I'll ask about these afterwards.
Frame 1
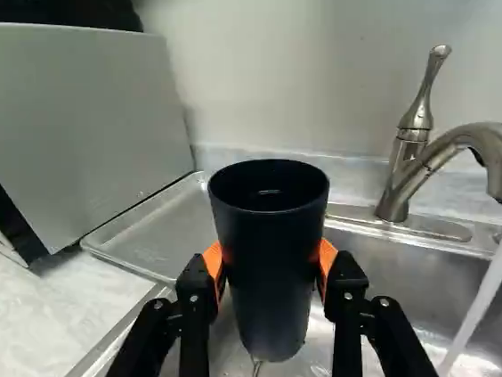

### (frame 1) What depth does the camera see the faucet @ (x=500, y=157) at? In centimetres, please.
around 15.1 centimetres

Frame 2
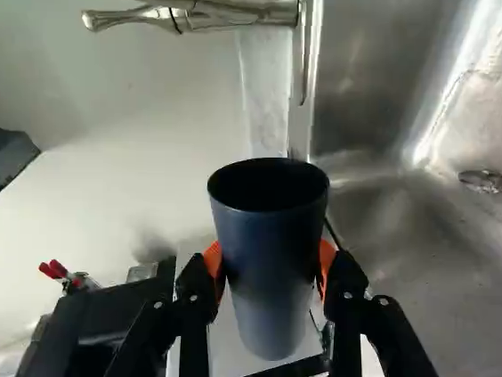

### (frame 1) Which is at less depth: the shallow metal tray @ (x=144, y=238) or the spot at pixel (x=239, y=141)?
the shallow metal tray @ (x=144, y=238)

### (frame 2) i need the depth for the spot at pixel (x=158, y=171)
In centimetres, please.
around 54.7 centimetres

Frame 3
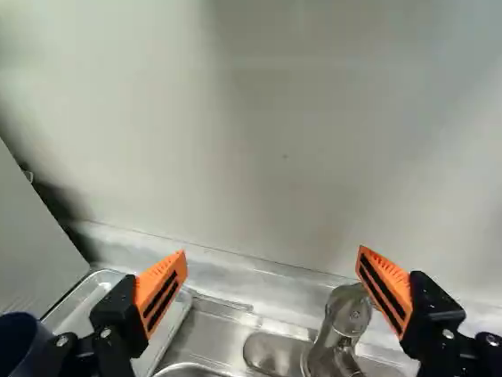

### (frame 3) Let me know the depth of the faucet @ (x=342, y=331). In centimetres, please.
around 21.4 centimetres

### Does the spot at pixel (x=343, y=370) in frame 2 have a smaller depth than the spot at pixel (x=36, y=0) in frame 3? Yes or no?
yes

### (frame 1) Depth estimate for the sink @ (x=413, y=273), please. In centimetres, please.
around 34.7 centimetres

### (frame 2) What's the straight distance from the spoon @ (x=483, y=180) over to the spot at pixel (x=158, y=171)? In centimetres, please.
around 61.8 centimetres

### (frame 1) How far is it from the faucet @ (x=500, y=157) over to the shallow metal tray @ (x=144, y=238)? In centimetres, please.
around 48.6 centimetres

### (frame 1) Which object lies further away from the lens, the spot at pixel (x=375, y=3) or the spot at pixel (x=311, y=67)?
the spot at pixel (x=311, y=67)

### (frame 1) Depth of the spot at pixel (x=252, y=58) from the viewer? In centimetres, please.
around 47.9 centimetres

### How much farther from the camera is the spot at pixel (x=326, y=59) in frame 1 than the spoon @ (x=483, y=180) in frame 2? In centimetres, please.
15.1 centimetres

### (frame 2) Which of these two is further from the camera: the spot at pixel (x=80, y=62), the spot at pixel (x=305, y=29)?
the spot at pixel (x=80, y=62)

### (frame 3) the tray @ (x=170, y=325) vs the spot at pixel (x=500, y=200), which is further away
the tray @ (x=170, y=325)

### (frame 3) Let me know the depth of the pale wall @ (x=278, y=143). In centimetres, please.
around 26.2 centimetres

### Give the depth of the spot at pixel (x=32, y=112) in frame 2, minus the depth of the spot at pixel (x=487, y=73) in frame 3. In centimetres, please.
26.5 centimetres

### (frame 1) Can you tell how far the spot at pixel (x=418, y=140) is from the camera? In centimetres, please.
around 30.2 centimetres

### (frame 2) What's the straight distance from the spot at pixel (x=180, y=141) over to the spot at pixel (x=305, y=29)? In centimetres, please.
around 33.3 centimetres

